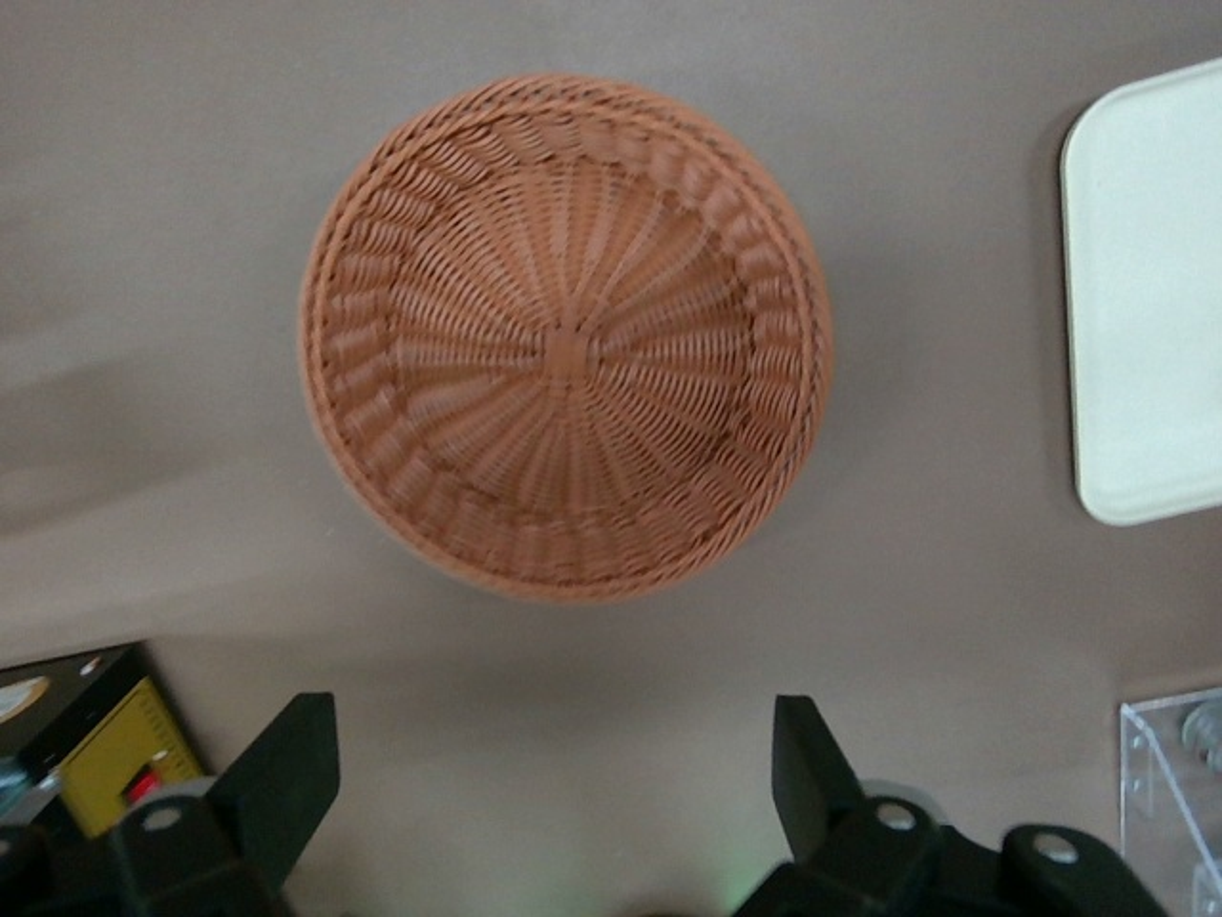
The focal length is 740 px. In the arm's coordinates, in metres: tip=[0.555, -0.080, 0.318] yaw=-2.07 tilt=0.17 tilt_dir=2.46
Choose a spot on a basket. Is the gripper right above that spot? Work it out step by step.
Basket: pixel (568, 339)
Where the gripper would land: (608, 385)
Offset right in the picture: about -0.024 m
Offset up in the picture: about 0.029 m
Picture right, in the arm's axes = (cos(yaw), sin(yaw)) = (cos(-2.07), sin(-2.07)) = (-0.479, -0.878)
Picture up, in the arm's axes = (-sin(yaw), cos(yaw)) = (0.878, -0.479)
Move = offset right * picture right + offset up * picture up = -0.024 * (-0.479, -0.878) + 0.029 * (0.878, -0.479) = (0.037, 0.007) m
New position = tip + move = (0.555, -0.080) + (0.037, 0.007) = (0.592, -0.073) m
Distance to move = sqrt(0.037^2 + 0.007^2) = 0.038 m
Lined up (within 0.02 m)? 0.038 >= 0.02, so no
